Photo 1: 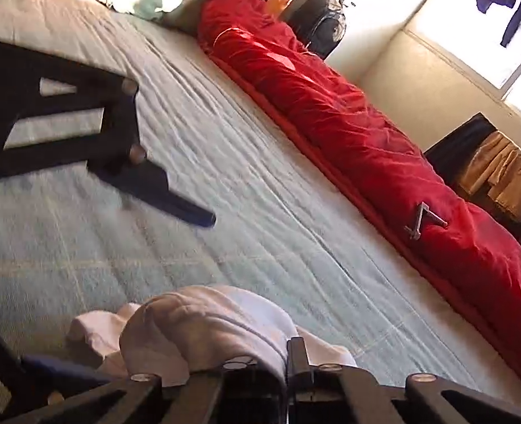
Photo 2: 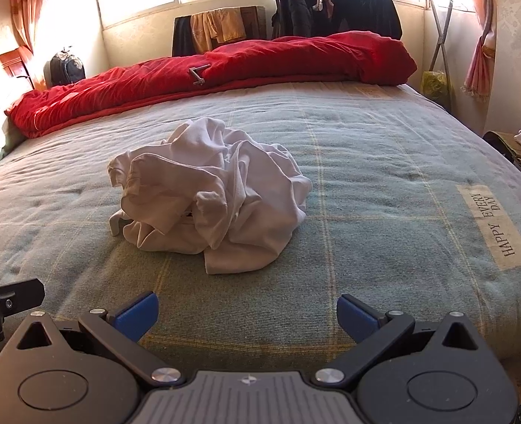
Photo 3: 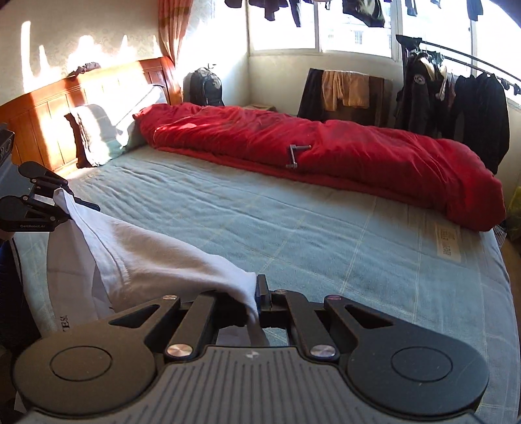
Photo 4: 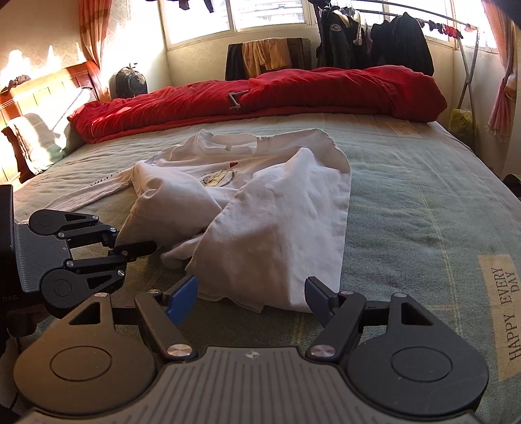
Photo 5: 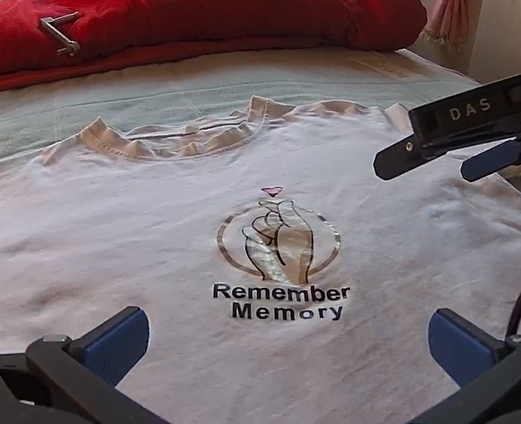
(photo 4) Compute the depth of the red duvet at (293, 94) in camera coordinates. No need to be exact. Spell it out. seventy-three centimetres
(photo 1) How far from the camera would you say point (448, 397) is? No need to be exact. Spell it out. eight centimetres
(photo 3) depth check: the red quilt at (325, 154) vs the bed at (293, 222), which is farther the red quilt
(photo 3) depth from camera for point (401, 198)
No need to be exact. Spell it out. sixty-six centimetres
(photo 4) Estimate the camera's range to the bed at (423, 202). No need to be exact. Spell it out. thirty centimetres
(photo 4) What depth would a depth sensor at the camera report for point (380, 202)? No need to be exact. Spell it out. thirty centimetres
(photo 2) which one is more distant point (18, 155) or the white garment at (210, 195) point (18, 155)
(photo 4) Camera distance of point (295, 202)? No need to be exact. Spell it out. twenty-three centimetres
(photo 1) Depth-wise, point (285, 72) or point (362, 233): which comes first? point (362, 233)
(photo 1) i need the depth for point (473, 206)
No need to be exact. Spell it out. one hundred thirteen centimetres
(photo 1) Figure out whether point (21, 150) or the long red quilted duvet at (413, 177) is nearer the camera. point (21, 150)
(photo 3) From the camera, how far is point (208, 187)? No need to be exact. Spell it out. eighty centimetres
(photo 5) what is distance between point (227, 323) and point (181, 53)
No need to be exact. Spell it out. fifty-seven centimetres
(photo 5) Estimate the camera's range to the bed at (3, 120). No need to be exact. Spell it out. forty-six centimetres
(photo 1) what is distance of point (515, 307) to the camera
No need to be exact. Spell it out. seventy-one centimetres
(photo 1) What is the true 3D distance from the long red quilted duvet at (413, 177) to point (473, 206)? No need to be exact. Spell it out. thirty-one centimetres
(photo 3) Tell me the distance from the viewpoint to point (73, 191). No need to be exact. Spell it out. eighty-five centimetres
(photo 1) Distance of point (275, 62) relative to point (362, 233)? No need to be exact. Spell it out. fifty-nine centimetres
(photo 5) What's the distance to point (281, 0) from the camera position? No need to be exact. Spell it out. seventy-two centimetres
